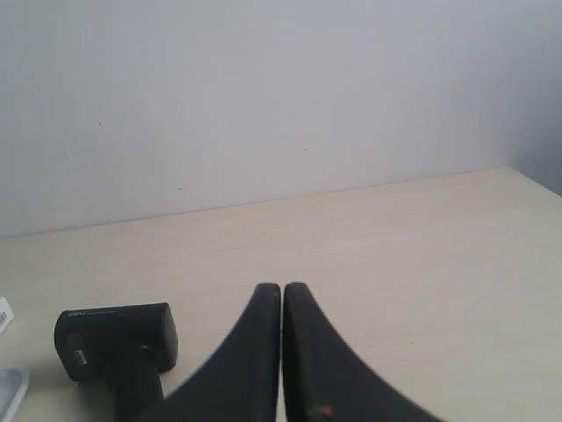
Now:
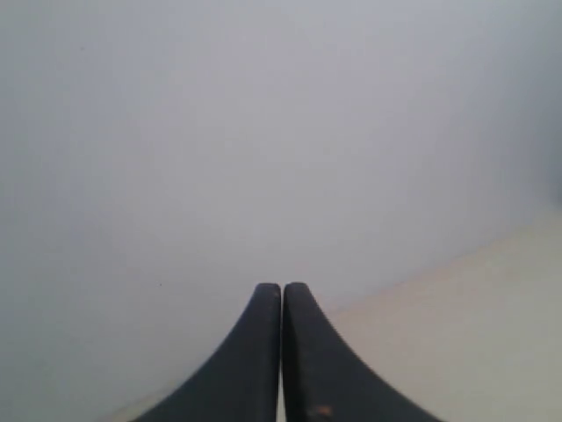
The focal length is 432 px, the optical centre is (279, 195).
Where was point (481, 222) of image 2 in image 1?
[429, 151]
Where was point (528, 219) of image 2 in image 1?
[470, 160]
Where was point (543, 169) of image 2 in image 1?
[504, 116]
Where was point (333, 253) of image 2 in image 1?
[281, 140]
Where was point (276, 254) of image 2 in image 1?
[223, 123]
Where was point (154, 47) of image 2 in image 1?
out of view
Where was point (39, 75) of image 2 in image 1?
out of view
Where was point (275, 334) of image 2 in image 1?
on the gripper
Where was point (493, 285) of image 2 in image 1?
[420, 209]
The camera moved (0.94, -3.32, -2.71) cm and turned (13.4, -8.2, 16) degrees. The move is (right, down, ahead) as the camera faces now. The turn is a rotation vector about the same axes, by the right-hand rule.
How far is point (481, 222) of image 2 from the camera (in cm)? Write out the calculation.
Same point in image 1: (429, 151)
Lens distortion: small
Corrected for the turn = (429, 151) rotated by (-13.4, 8.2, -16) degrees = (495, 201)
Disparity in y = 201 − 222 = -21 px
Pixels from centre = 201 − 195 = 6 px
Depth = (focal length × move down − pixels from centre × move ahead) ÷ disparity = (432 × (-3.32) − 6 × (-2.71)) ÷ (-21) = (-1434.24 − (-16.26)) ÷ (-21) = -1417.98 ÷ (-21) = 67.5 cm
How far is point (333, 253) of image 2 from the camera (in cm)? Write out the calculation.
Same point in image 1: (281, 140)
Lens distortion: small
Corrected for the turn = (281, 140) rotated by (-13.4, 8.2, -16) degrees = (341, 233)
Disparity in y = 233 − 253 = -20 px
Pixels from centre = 233 − 195 = 38 px
Depth = (focal length × move down − pixels from centre × move ahead) ÷ disparity = (432 × (-3.32) − 38 × (-2.71)) ÷ (-20) = (-1434.24 − (-102.98)) ÷ (-20) = -1331.26 ÷ (-20) = 66.6 cm
